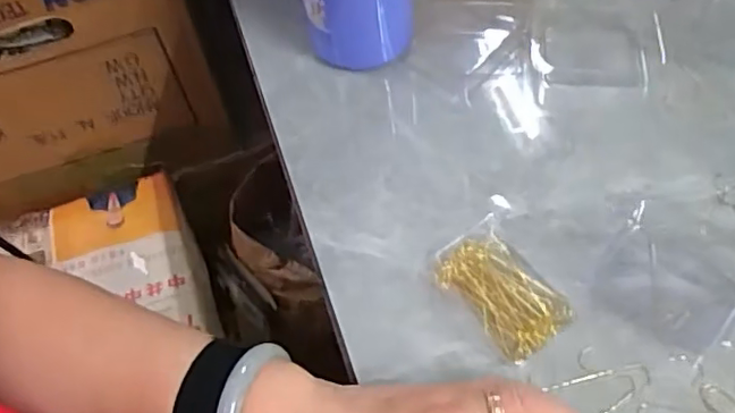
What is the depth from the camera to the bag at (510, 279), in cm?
37.3
